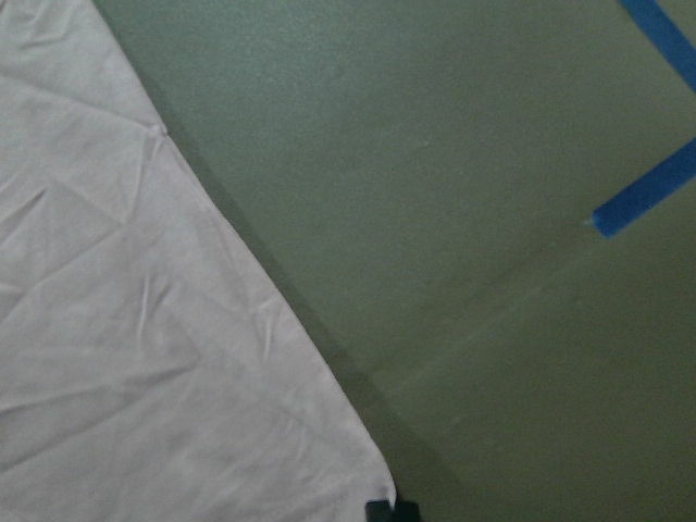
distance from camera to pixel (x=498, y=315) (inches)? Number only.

6.4

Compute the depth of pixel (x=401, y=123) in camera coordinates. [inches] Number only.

6.7

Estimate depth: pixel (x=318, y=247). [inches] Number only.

6.6

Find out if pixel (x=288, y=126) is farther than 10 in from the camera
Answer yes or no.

No

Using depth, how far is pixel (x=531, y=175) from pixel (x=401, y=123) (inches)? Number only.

1.8

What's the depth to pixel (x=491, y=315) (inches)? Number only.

6.4

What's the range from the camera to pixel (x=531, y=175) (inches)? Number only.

6.6

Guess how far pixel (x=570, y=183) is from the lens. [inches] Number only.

6.5

